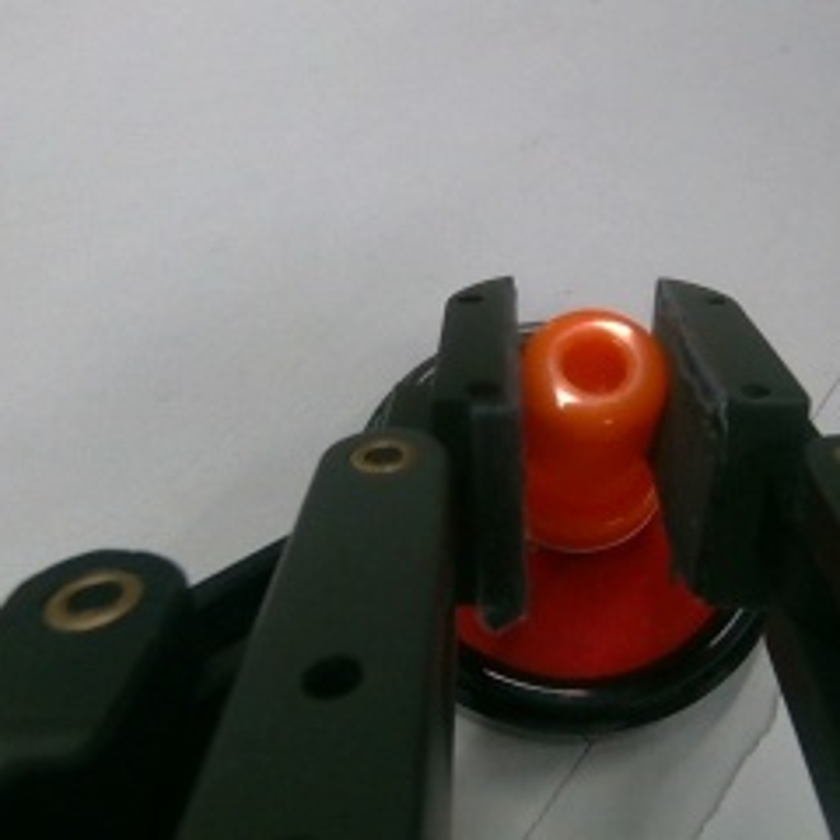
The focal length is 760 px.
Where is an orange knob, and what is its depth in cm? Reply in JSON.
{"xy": [589, 358], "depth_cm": 9.6}
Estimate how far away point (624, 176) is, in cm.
17.3
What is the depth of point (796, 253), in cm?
16.4
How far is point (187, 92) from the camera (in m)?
0.18
